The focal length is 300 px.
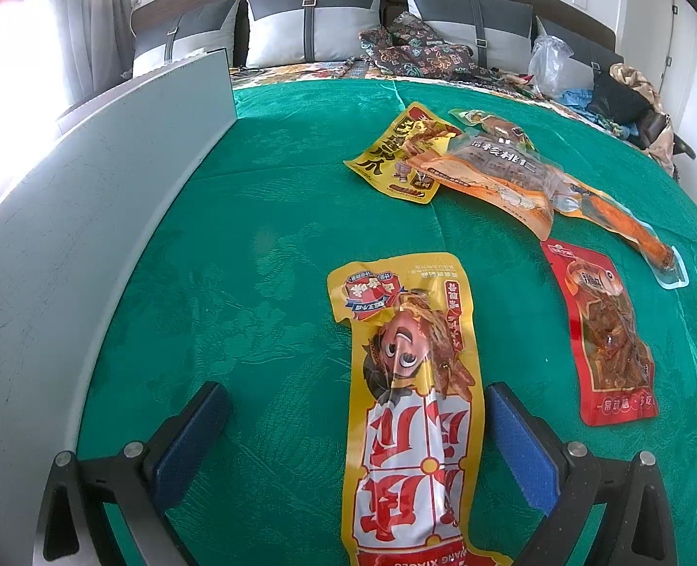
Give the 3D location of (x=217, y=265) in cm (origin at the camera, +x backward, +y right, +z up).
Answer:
(-16.1, -7.6, 1.1)

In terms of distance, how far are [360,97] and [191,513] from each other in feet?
1.47

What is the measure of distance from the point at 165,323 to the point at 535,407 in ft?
0.61

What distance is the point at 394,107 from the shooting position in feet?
1.07

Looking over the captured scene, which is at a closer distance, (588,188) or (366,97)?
(588,188)

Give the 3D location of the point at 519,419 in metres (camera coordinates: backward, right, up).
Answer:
(-0.078, 0.056, -0.044)

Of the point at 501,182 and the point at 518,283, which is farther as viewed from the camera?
the point at 501,182

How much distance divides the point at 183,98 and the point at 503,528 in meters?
0.35

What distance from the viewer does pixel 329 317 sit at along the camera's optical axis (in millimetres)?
138

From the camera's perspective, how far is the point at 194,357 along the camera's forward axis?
125 mm

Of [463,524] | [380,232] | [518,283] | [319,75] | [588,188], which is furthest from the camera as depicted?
[319,75]

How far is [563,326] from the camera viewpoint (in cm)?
13.1

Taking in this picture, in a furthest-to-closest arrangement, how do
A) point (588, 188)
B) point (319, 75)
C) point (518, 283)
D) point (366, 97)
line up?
point (319, 75), point (366, 97), point (588, 188), point (518, 283)

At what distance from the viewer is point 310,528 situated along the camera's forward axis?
0.266 feet

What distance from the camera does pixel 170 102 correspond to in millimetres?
175

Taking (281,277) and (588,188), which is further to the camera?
(588,188)

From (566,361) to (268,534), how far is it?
15.7 centimetres

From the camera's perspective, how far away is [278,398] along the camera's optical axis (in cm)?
11.5

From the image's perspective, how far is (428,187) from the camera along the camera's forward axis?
19.8 cm

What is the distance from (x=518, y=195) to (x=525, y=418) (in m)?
0.15

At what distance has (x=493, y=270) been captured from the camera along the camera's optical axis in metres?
0.15

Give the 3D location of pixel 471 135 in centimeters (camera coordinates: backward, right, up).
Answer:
(-24.1, 11.5, 14.1)

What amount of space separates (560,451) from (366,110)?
0.36m
